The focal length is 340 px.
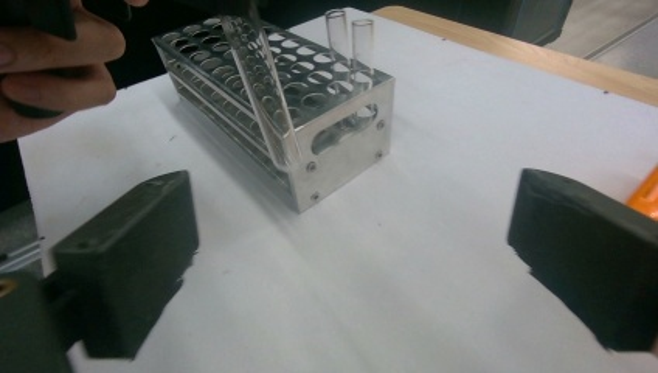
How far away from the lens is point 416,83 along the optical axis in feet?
1.248

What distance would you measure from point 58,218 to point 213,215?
134 mm

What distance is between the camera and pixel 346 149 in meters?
0.258

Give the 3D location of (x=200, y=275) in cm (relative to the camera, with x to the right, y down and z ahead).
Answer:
(-8.7, 6.1, 22.9)

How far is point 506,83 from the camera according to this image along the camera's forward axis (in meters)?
0.364

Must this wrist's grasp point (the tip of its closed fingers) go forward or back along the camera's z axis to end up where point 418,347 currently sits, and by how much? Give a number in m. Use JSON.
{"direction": "forward", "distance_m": 0.074}

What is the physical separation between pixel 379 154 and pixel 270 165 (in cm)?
9.4

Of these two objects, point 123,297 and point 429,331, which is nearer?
point 123,297

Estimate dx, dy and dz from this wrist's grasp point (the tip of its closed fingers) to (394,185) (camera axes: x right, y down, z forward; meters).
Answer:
(0.045, -0.007, 0.161)

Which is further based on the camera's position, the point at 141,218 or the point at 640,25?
the point at 640,25

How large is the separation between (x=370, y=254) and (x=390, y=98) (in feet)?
0.390

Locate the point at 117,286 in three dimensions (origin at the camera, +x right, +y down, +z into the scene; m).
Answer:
(-0.038, 0.018, 0.060)

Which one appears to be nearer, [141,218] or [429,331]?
[141,218]

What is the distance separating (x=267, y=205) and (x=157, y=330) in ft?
0.366

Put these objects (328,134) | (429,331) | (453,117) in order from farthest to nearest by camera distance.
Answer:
(453,117), (328,134), (429,331)

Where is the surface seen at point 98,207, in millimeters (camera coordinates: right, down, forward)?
(-194, 18, 283)

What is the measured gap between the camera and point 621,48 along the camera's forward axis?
176.5cm

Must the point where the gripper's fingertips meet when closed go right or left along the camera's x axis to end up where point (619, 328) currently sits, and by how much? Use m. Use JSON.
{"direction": "right", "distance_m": 0.046}

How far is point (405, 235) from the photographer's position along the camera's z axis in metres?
0.239

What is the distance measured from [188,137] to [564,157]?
345 millimetres

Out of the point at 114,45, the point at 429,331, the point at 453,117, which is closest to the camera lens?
the point at 114,45

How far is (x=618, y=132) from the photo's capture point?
294 millimetres

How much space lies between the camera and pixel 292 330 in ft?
0.649

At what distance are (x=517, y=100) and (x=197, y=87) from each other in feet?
1.037

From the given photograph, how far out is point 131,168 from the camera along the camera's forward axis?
316 millimetres

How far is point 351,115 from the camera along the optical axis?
25.8 cm

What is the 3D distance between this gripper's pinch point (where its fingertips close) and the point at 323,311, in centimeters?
11.6
